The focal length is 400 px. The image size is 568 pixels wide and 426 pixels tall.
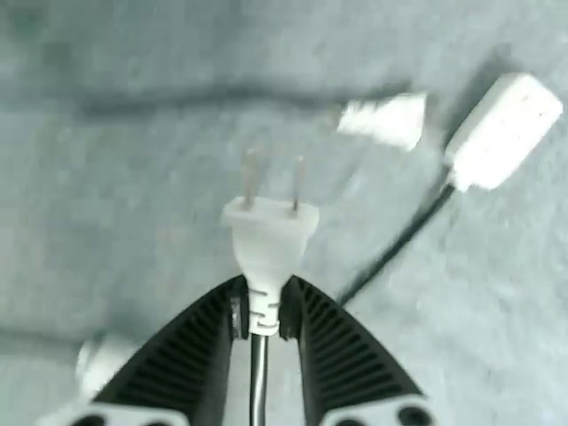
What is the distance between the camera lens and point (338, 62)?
19.4cm

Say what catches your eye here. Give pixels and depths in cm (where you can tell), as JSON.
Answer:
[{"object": "white outlet block", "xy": [501, 133], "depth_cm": 18.7}, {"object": "grey carpet", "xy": [134, 177], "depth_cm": 20.4}, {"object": "black cord", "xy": [258, 382]}]

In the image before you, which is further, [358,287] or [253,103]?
[358,287]

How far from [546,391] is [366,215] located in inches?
6.66

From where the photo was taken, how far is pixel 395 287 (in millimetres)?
228

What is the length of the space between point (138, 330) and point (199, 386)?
0.164 m

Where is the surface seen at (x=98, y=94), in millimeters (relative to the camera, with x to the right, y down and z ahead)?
(-94, -57, 193)

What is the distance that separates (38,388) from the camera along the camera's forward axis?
237 millimetres

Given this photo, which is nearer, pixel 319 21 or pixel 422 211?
pixel 319 21

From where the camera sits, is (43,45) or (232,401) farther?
(232,401)

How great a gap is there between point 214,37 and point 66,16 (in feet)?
0.223

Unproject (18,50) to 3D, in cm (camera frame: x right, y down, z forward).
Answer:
(-12.9, -7.7, 18.6)

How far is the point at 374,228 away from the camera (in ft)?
0.714

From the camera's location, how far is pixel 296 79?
0.195 m

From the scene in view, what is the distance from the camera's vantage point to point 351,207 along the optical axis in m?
0.213

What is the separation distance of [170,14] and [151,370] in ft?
0.533

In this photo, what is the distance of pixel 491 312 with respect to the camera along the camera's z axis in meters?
0.235

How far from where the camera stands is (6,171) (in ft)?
0.660
